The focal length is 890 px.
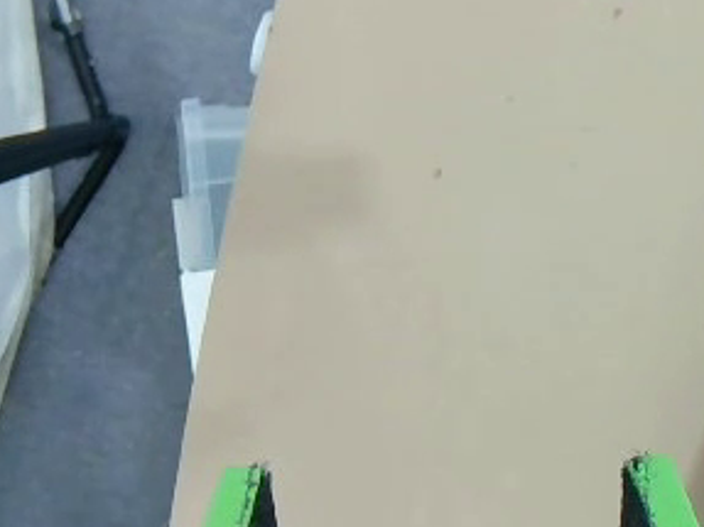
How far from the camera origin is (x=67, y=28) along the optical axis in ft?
4.43

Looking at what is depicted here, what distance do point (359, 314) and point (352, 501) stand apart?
0.08 meters

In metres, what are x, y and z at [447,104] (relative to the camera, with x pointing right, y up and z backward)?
(0.037, 0.063, -0.347)

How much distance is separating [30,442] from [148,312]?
325 mm

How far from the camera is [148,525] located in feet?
4.89

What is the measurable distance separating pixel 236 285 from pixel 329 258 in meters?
0.04

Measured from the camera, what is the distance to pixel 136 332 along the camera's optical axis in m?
1.44

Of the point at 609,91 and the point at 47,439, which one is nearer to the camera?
the point at 609,91

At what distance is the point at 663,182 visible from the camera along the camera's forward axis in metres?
0.35

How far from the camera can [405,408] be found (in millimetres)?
368

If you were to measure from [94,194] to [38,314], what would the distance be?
0.740ft

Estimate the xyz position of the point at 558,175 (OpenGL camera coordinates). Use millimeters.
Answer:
(83, 36, -352)

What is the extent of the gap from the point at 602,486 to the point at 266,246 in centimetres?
18.0

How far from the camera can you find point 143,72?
54.27 inches

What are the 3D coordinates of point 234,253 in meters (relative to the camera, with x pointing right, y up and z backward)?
(-0.048, 0.004, -0.358)

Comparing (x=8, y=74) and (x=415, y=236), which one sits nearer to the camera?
(x=415, y=236)

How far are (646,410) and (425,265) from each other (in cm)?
11.7

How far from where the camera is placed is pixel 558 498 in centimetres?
37.6

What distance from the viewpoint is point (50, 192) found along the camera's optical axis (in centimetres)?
138.5

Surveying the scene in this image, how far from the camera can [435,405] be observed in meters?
0.37

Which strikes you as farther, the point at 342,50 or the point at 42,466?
the point at 42,466
